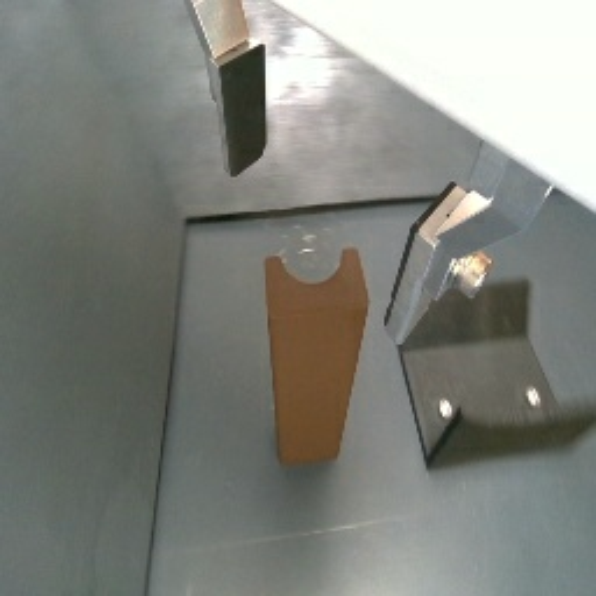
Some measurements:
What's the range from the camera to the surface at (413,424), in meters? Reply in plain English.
The distance from the camera to the surface at (413,424) is 0.299 meters.
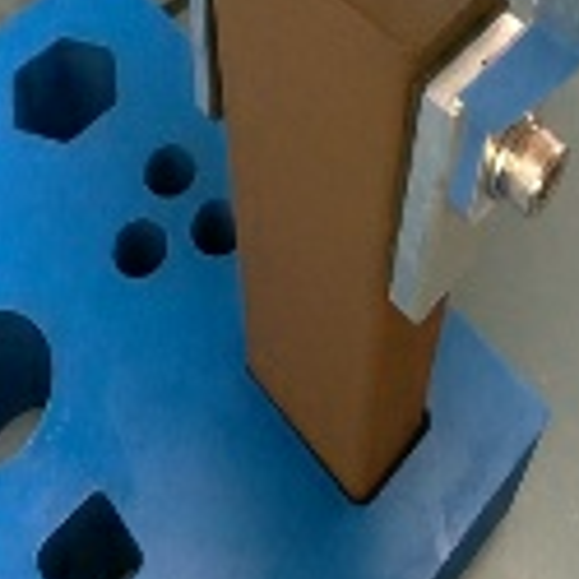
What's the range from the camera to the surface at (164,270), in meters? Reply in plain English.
The distance from the camera to the surface at (164,270) is 0.236 meters.
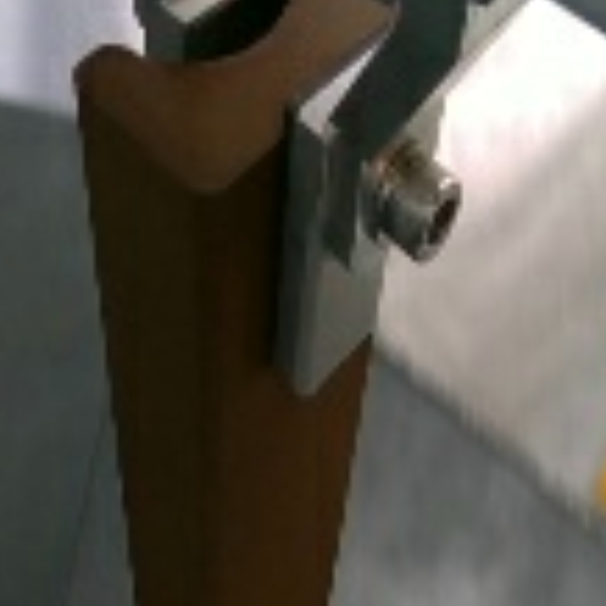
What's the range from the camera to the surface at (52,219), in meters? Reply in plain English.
The distance from the camera to the surface at (52,219) is 0.456 meters.
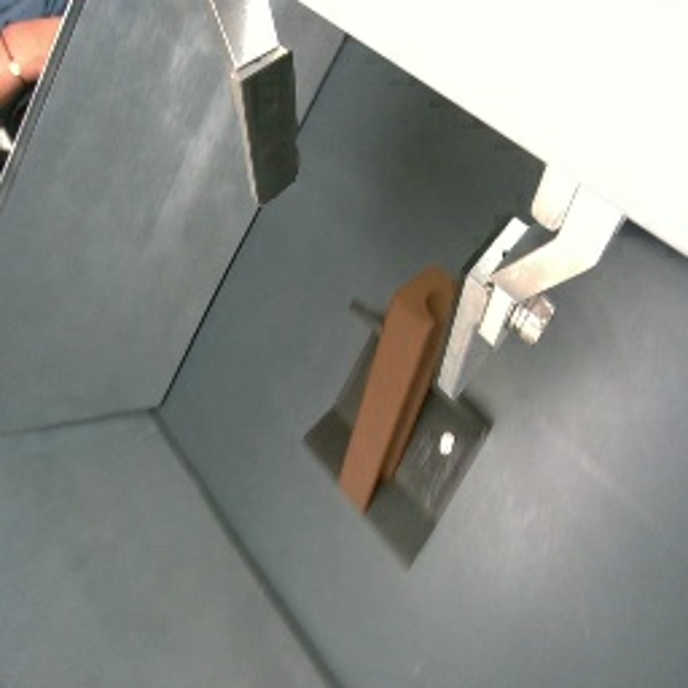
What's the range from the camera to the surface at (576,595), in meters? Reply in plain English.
The distance from the camera to the surface at (576,595) is 0.310 meters.
